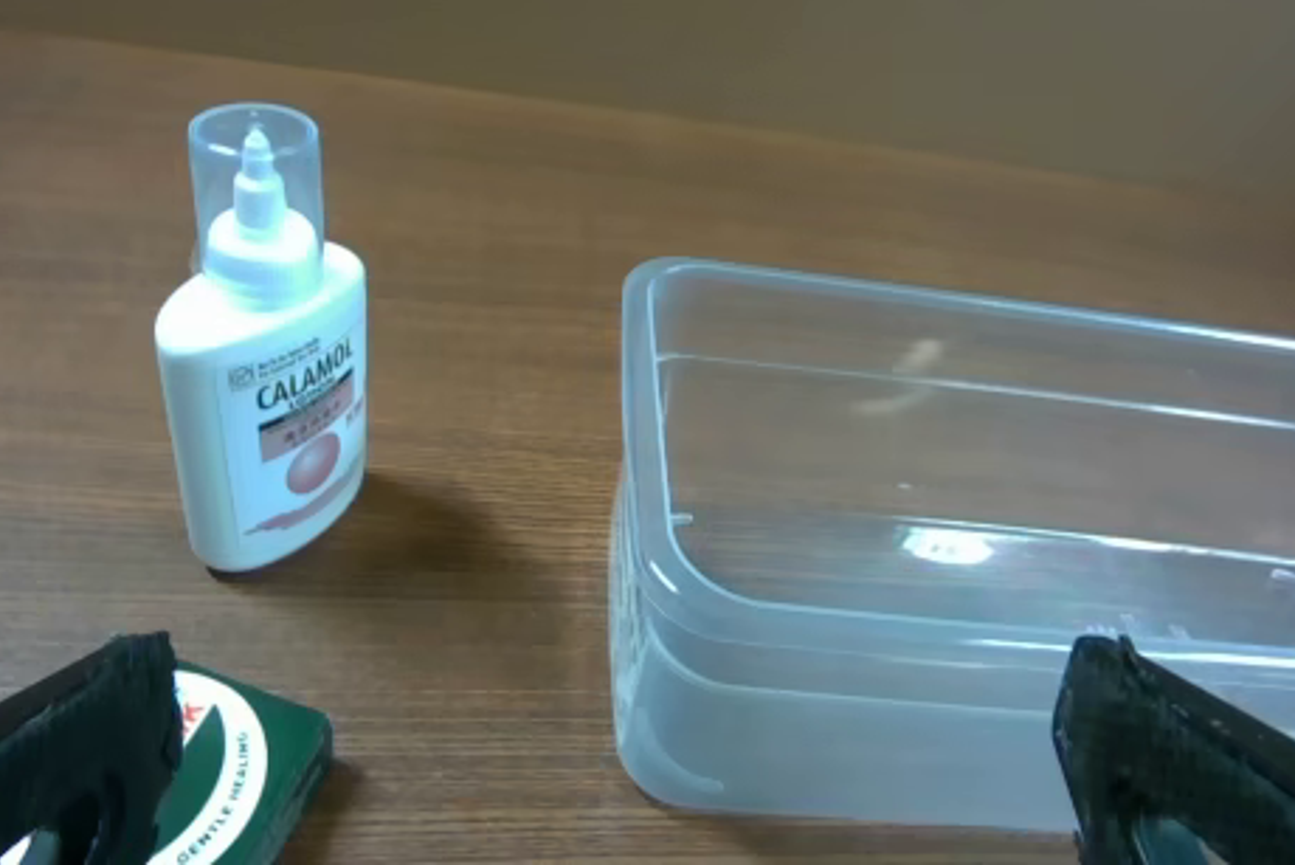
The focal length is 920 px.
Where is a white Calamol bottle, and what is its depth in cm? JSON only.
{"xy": [263, 319], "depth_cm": 23.0}
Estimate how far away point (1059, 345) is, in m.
0.275
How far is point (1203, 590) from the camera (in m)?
0.341
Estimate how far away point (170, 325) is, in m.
0.226
